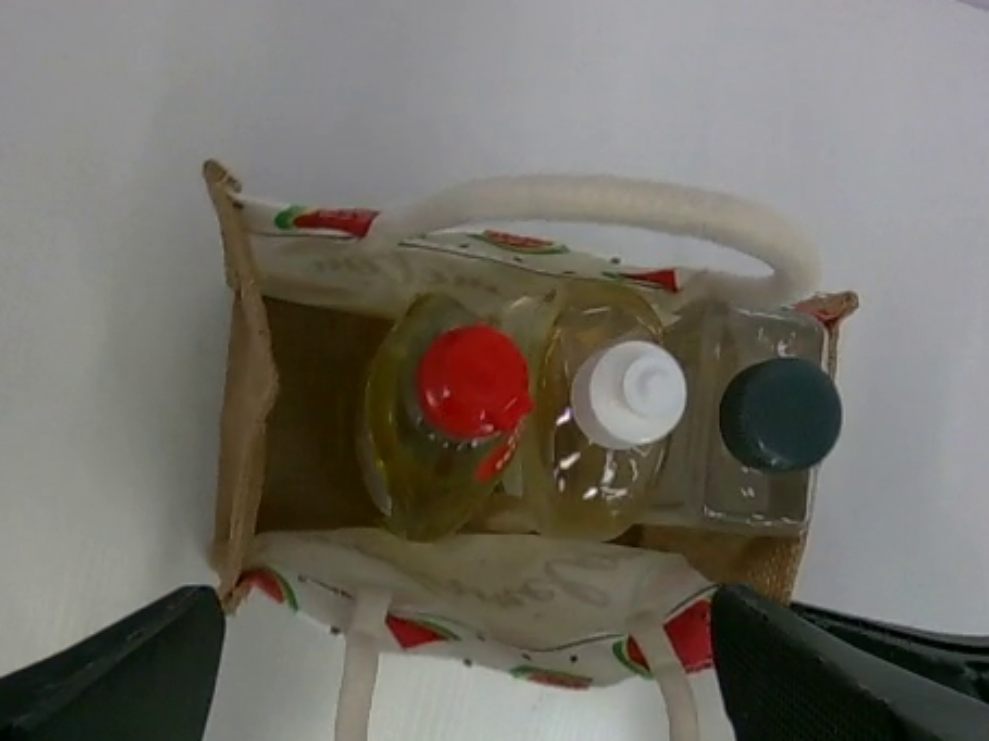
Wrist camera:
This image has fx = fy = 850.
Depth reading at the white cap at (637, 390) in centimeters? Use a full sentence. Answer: Looking through the camera, the white cap at (637, 390) is about 24.1 centimetres away.
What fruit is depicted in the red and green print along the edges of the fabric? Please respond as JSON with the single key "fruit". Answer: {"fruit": "watermelon"}
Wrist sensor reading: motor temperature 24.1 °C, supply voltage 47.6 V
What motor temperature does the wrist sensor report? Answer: 24.1 °C
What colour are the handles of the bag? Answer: The handles are off-white.
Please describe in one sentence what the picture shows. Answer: The picture shows a top-down view of an open bag with a printed pattern, holding three capped bottles on a pale surface, with dark gripper fingers visible at the lower corners.
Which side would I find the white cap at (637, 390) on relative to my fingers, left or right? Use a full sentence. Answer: To bring the tool in line with the white cap at (637, 390), nudge it right.
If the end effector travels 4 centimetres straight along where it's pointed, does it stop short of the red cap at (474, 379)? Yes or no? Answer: Yes
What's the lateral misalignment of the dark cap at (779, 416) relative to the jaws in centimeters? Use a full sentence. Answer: Centering the tool tip on the dark cap at (779, 416) calls for a sideways translation of 9.8 centimetres right.
